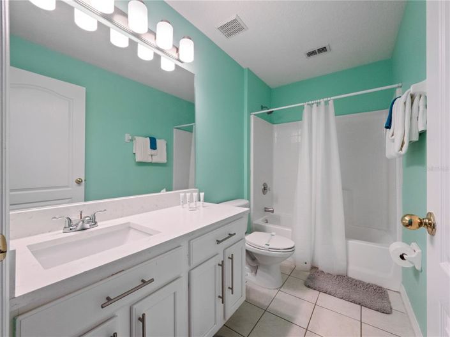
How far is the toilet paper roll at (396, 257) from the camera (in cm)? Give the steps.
Endpoints: (401, 241), (401, 267)
True size ≈ 16.9 cm
Size in pixels = 267 − 241 = 26 px
Focal length ≈ 180 px
Depth = focal length × true size ÷ size in pixels = 180 × 16.9 ÷ 26 = 117.0 cm
